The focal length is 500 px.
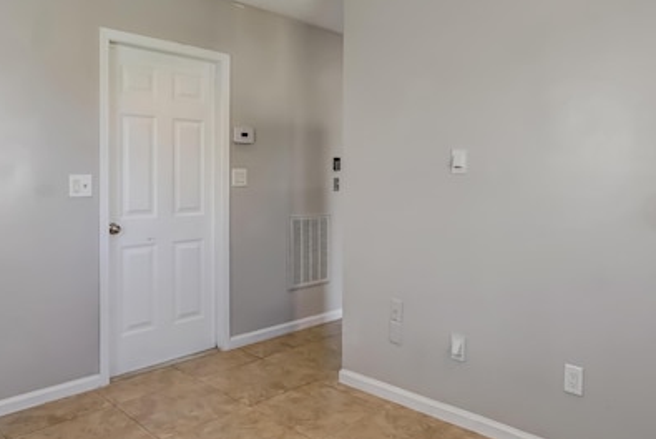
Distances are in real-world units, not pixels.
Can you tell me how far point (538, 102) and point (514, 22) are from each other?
1.26ft

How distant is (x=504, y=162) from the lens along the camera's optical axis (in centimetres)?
227

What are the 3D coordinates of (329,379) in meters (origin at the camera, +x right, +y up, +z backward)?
(0.00, -0.94, -3.06)

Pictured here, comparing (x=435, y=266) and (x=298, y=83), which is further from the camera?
(x=298, y=83)

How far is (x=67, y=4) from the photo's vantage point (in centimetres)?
258

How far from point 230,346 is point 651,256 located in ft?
8.44

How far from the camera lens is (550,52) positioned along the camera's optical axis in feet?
6.91

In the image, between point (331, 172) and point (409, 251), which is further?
point (331, 172)

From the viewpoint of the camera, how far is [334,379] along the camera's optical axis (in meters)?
3.07

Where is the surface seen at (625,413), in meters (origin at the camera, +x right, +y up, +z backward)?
(1.14, -0.74, -2.04)

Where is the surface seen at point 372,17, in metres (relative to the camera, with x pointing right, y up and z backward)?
(0.25, 1.12, -2.71)

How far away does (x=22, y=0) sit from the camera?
7.95 ft

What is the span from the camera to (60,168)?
264 centimetres

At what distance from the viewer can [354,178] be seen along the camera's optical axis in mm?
2876

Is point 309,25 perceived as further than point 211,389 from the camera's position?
Yes

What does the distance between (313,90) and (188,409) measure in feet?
7.99

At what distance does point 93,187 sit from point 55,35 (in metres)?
0.84

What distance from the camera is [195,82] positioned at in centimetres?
325

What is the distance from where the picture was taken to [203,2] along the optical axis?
3.18 metres

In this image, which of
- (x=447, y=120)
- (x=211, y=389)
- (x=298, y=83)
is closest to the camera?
(x=447, y=120)

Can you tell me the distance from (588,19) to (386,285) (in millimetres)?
1583

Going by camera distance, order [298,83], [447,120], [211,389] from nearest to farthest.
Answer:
[447,120] < [211,389] < [298,83]

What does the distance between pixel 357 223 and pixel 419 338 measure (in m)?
0.70
